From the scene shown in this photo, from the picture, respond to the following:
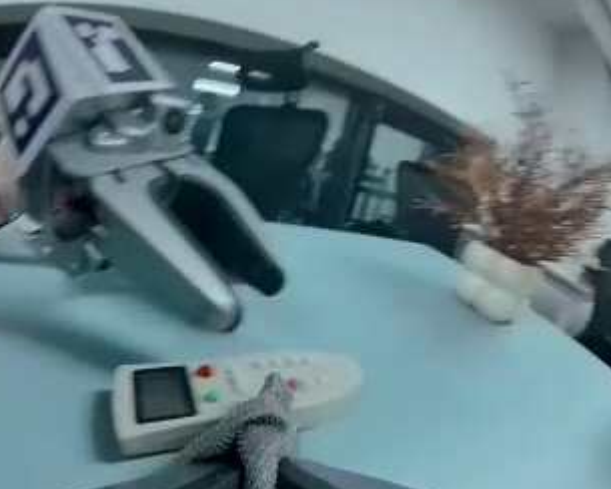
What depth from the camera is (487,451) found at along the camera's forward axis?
0.16 meters

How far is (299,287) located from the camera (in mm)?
329

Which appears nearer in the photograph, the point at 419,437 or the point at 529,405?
the point at 419,437

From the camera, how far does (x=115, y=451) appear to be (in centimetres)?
10.2

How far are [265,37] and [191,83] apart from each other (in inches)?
17.81

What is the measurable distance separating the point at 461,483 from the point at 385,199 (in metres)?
2.32

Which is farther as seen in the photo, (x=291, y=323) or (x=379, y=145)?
(x=379, y=145)

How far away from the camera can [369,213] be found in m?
2.34

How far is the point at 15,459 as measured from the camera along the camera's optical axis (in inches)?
2.98

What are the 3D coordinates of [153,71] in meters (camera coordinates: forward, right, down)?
(0.167, -0.089, -0.111)

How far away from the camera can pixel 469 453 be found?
0.15 m

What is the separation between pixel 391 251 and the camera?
589mm

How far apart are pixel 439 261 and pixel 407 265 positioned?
0.477ft

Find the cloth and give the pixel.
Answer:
(261, 485)

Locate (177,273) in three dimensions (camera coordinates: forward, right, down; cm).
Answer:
(13.1, -5.9, 1.2)

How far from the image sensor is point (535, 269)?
1.164ft

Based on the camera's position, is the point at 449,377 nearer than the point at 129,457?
No

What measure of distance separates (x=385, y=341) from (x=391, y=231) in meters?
2.01
